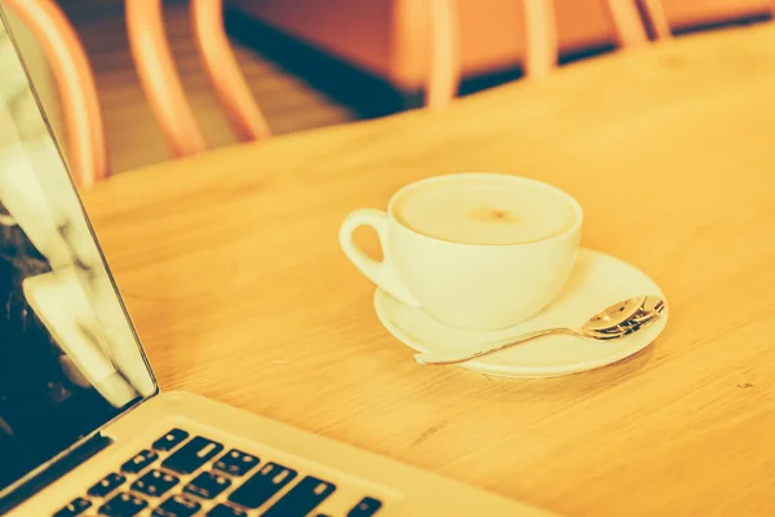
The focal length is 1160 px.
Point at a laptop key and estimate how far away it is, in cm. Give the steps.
Pixel: (262, 485)
Edge pixels: (233, 502), (291, 469)
Apparent size = sqrt((291 - 233)^2 + (502 - 469)^2) = 67 px
Physical size: about 2.8 cm
Distance = focal length * physical size / apparent size = 1160 * 2.8 / 67 = 48.5 cm
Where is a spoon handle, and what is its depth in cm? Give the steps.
Pixel: (482, 348)
Edge pixels: (417, 362), (574, 331)
Apparent size = sqrt((574 - 417)^2 + (362 - 331)^2) = 160 px
Physical size: about 7.7 cm
Distance = focal length * physical size / apparent size = 1160 * 7.7 / 160 = 55.8 cm
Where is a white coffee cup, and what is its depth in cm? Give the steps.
Pixel: (472, 246)
Edge pixels: (342, 248), (578, 246)
Apparent size = sqrt((578 - 342)^2 + (248 - 246)^2) = 236 px
Physical size: about 11.8 cm
Distance = focal length * physical size / apparent size = 1160 * 11.8 / 236 = 58.0 cm
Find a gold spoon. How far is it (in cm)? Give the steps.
Pixel: (590, 330)
Edge pixels: (420, 363), (663, 309)
Apparent size = sqrt((663 - 420)^2 + (363 - 309)^2) = 249 px
Physical size: about 12.5 cm
Distance = focal length * physical size / apparent size = 1160 * 12.5 / 249 = 58.2 cm
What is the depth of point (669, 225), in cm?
72.0
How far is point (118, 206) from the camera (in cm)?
77.1
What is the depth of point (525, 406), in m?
0.550
